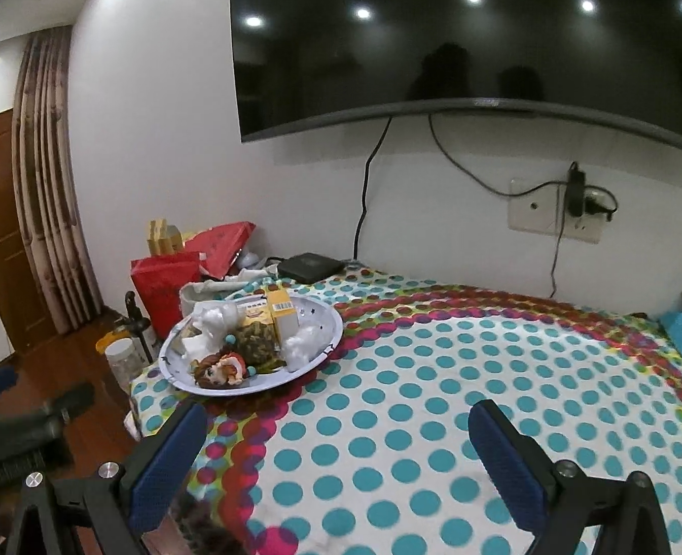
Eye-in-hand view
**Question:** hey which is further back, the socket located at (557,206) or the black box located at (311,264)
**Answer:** The black box, I'd say.

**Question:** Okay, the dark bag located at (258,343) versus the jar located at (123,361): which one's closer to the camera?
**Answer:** The dark bag is closest.

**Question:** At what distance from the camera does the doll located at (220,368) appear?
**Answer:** 0.313 meters, roughly.

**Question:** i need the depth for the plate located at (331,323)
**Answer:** Its depth is about 0.428 meters.

